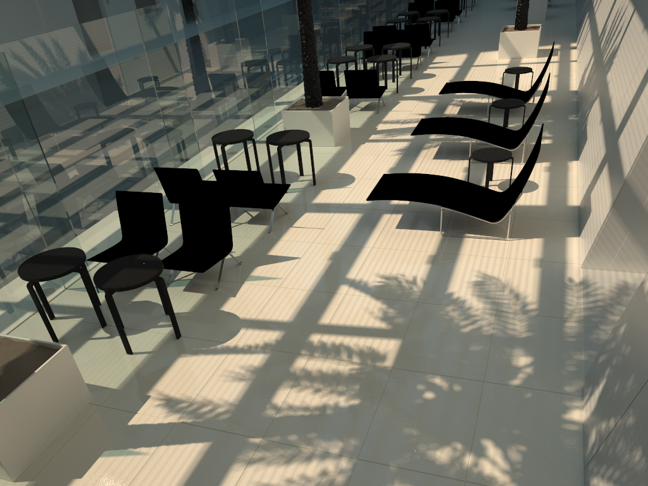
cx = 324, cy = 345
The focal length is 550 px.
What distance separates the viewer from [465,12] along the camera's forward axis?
2240 cm

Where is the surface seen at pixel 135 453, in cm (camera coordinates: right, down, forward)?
(-156, 89, 455)

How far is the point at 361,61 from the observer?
50.5ft

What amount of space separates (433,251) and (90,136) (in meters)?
4.53

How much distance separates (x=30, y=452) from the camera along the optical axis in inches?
178

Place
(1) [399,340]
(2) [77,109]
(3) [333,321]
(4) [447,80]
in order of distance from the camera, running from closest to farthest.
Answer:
(1) [399,340] < (3) [333,321] < (2) [77,109] < (4) [447,80]

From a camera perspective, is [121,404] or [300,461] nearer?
[300,461]

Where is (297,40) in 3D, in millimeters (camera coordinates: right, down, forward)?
(-593, -6738, 12169)

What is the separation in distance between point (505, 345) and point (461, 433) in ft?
4.11

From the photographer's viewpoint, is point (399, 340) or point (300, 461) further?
point (399, 340)

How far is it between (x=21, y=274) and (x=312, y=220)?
382cm

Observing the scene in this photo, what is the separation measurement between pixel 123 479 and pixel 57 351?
1.27 metres

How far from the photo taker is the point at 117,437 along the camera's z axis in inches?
186

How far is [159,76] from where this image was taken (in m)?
7.83

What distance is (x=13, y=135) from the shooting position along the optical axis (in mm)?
5694

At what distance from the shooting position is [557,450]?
4.18 m

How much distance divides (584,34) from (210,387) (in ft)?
48.0

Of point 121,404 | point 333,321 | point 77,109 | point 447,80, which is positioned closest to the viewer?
point 121,404

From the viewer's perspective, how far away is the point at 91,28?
6.73 m

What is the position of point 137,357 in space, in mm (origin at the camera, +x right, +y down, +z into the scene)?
(-1899, 118, 5621)

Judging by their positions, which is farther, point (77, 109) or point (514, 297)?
point (77, 109)

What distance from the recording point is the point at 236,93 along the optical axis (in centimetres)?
1008

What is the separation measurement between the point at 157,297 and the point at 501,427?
4.18 meters
